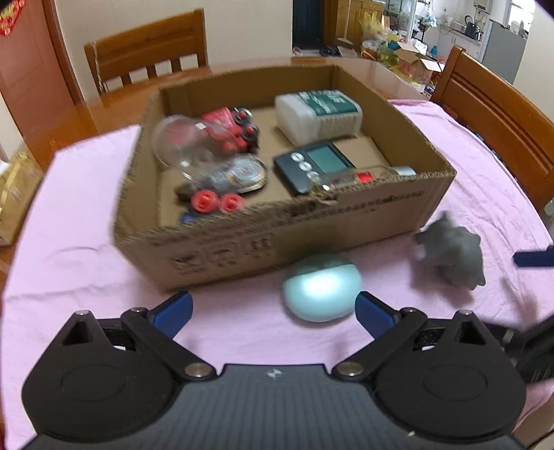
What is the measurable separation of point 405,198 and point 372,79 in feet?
1.400

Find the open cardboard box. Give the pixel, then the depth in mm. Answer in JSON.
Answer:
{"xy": [277, 222], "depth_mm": 152}

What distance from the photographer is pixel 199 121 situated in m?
0.236

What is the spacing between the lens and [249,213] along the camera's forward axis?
5.52 inches

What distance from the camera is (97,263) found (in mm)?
205

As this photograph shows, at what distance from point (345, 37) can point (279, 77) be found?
3.665 meters

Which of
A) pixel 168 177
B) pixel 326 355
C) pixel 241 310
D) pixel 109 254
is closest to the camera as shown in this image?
pixel 326 355

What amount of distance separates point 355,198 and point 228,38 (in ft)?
6.644

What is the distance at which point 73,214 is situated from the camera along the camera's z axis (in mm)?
240

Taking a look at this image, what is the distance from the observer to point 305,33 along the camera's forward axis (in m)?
2.987

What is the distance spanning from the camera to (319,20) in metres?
2.830

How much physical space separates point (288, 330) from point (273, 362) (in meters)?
0.026

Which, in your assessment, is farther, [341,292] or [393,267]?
[393,267]

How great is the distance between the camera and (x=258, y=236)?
159mm

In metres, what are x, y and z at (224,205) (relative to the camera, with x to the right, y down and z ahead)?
(-0.037, -0.020, 0.187)

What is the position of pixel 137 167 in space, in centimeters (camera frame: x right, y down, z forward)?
(-10.9, -5.3, 18.2)

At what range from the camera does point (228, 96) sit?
1.006 ft

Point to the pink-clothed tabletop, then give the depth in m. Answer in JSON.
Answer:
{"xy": [87, 222], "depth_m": 0.233}

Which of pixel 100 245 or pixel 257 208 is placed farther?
pixel 100 245

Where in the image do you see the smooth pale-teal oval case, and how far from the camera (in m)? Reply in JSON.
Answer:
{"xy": [322, 287], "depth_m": 0.172}
